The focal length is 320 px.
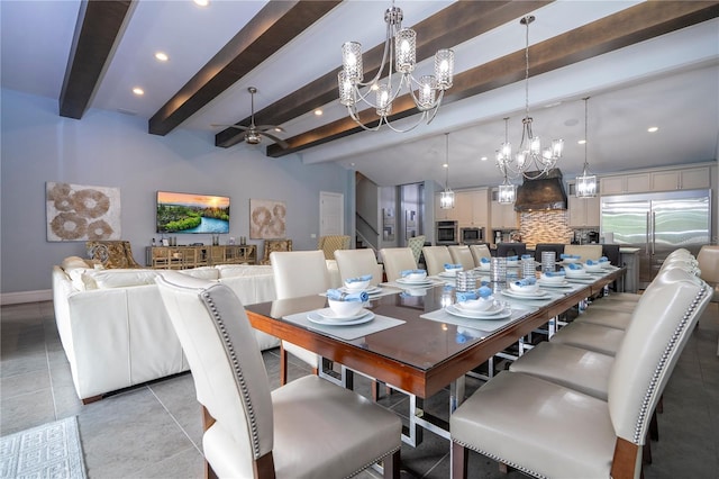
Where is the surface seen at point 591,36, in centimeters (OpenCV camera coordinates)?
(226, -198, 315)

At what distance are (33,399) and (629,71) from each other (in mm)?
6083

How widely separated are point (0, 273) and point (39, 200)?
3.98 feet

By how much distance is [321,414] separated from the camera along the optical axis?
107 cm

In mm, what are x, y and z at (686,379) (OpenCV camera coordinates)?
(2410, 1029, 2379)

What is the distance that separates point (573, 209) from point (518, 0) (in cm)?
603

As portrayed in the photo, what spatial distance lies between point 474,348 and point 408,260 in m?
2.03

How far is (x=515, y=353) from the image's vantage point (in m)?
2.66

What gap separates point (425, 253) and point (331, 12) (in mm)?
2422

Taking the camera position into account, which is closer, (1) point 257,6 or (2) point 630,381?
(2) point 630,381

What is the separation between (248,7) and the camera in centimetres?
302

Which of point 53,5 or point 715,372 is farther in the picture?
point 53,5

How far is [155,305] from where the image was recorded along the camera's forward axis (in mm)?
2328

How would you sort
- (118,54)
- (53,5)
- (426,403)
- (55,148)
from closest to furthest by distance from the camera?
(426,403) → (53,5) → (118,54) → (55,148)

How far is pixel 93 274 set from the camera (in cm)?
224

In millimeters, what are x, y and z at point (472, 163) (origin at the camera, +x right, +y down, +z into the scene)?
(2661, -1787, 7617)

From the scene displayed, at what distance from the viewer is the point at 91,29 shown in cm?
297

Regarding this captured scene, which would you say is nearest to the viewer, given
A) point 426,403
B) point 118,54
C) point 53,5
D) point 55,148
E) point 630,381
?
point 630,381

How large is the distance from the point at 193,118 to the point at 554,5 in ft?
18.1

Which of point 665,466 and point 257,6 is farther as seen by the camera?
point 257,6

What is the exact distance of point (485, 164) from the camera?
24.8 ft

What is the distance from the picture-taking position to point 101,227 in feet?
18.3

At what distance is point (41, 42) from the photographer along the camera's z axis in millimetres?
3609
